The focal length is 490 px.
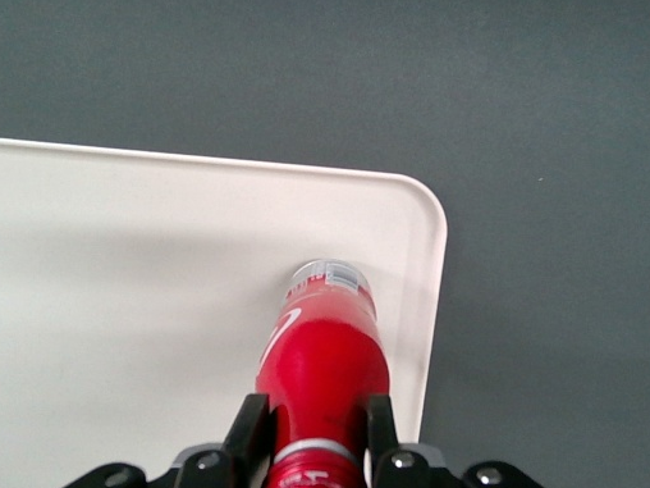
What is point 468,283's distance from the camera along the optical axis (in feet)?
0.995

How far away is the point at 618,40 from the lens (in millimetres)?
278

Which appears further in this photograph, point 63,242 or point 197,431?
point 197,431

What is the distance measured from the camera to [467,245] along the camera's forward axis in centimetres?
29.8

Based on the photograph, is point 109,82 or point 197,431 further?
point 197,431

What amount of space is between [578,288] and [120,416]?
301mm

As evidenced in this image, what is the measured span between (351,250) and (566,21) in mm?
179

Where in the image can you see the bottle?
[323,379]

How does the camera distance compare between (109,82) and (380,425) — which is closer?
(380,425)

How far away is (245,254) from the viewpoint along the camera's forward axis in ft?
0.963

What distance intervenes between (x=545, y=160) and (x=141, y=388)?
0.283m

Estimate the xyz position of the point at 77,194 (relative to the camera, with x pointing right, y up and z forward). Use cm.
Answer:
(-14.0, 2.8, 28.3)

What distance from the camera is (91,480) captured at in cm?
10.3

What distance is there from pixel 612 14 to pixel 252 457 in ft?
0.987

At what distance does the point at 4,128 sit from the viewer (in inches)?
10.88

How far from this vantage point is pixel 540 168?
29.1 cm

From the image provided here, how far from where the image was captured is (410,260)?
298 mm

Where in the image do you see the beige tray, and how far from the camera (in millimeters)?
[92,278], 293 millimeters

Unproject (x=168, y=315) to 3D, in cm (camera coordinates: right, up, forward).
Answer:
(-9.4, -4.3, 29.9)
